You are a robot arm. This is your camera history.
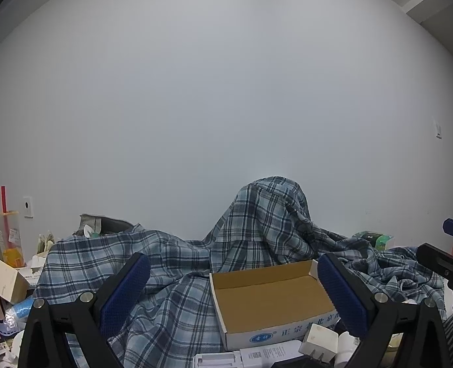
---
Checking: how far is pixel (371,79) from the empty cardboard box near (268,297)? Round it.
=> 91 cm or so.
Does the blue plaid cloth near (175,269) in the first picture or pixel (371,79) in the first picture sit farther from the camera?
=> Pixel (371,79) in the first picture is further.
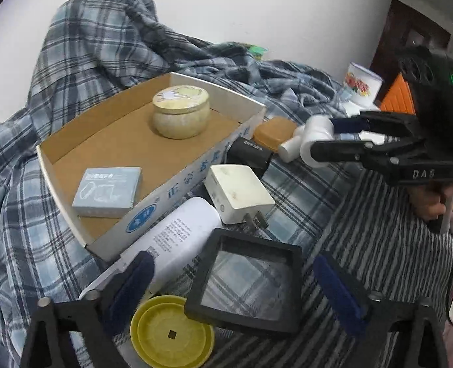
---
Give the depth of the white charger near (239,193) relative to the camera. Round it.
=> Its depth is about 16 cm.
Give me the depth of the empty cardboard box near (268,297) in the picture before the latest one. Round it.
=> Approximately 33 cm.
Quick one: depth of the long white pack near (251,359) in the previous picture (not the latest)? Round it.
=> I'd say 17 cm.
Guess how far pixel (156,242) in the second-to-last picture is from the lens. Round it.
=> Looks like 41 cm.
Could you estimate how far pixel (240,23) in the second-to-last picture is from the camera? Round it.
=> Maybe 58 cm.
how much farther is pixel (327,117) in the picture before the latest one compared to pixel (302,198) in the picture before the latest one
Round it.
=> Approximately 13 cm.
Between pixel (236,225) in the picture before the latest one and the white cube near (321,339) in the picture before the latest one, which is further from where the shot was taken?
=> Pixel (236,225) in the picture before the latest one, by depth.
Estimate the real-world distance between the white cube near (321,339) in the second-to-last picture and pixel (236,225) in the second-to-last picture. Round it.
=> Looks like 29 cm.
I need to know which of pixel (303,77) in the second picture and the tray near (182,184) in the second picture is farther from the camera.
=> The more distant is pixel (303,77) in the second picture.
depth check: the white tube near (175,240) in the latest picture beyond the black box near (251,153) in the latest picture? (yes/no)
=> No
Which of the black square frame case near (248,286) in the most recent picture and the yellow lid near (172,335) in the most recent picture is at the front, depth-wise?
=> Going with the yellow lid.
